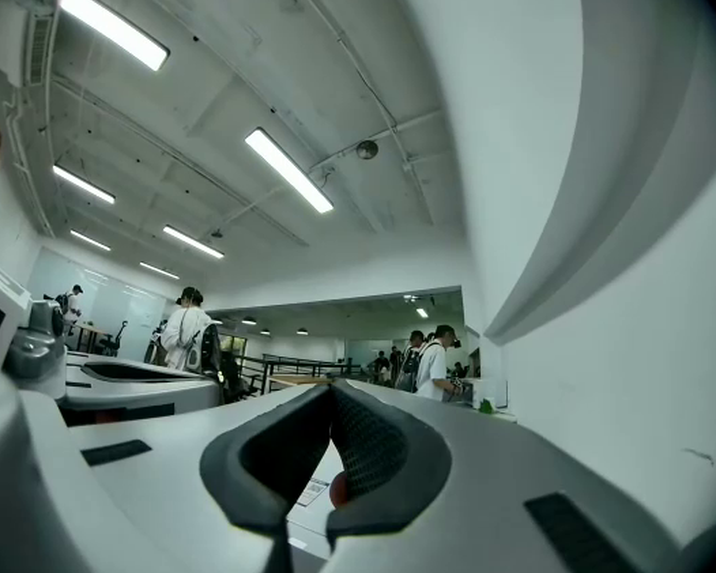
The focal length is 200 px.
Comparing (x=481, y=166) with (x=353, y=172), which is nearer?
(x=481, y=166)

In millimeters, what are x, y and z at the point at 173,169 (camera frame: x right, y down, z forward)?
(-2885, -1868, 2225)

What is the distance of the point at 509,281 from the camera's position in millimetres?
855

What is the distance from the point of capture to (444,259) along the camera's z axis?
269.6 cm

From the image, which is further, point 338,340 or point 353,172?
point 338,340

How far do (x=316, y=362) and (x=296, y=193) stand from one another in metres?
3.607

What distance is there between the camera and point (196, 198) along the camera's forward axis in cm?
290.6

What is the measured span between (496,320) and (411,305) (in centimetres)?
341.9

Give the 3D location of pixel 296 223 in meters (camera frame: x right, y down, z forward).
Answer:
(-1.090, -1.118, 3.449)

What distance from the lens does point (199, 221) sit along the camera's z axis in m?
3.557

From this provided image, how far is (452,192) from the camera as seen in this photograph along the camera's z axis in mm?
2296

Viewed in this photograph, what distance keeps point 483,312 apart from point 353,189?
2.027 metres

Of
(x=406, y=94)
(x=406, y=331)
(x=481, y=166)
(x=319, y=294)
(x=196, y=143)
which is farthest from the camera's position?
(x=406, y=331)

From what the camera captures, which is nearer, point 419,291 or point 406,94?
point 406,94

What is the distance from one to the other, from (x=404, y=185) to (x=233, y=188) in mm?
2499

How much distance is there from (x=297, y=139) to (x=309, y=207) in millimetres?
1171

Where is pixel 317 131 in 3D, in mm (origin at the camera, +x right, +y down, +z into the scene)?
(-373, -1569, 1744)

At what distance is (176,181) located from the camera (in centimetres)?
246.3

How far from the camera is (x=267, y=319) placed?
527.9 centimetres

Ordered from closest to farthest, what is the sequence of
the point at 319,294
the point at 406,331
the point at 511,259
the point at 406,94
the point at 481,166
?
the point at 511,259
the point at 481,166
the point at 406,94
the point at 319,294
the point at 406,331

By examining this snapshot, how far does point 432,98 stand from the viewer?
52.30 inches

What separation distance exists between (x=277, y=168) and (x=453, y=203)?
2.160 meters

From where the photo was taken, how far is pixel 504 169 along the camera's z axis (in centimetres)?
59.6
